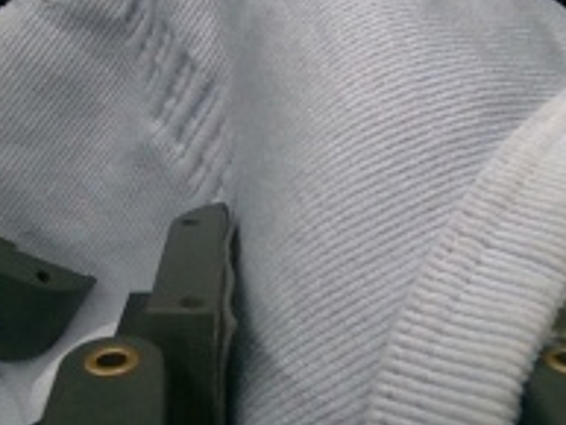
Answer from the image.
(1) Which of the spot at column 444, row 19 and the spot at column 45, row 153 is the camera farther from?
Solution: spot at column 45, row 153
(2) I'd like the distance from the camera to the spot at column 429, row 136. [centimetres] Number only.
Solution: 7.7
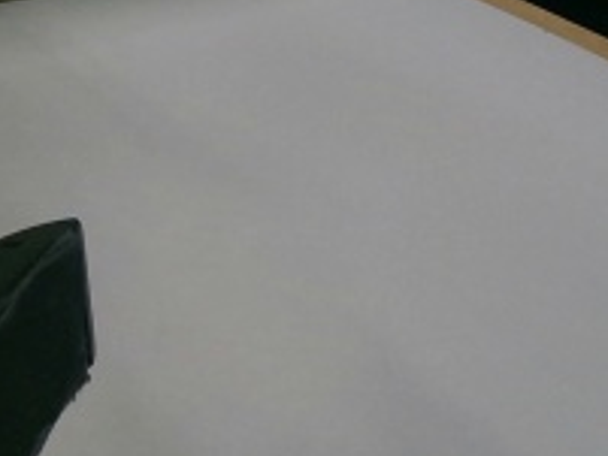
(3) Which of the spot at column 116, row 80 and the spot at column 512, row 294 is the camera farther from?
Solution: spot at column 116, row 80
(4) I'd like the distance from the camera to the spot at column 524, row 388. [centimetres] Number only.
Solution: 20.9
